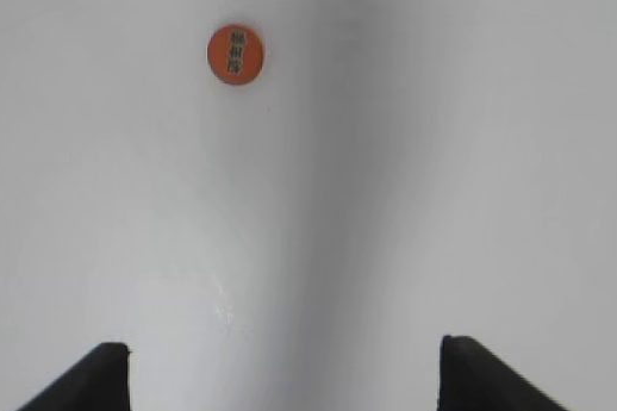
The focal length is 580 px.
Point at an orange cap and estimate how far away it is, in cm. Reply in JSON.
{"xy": [235, 50], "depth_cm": 28.7}
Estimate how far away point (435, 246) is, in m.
0.321
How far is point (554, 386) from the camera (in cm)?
33.9
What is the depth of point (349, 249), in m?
0.319
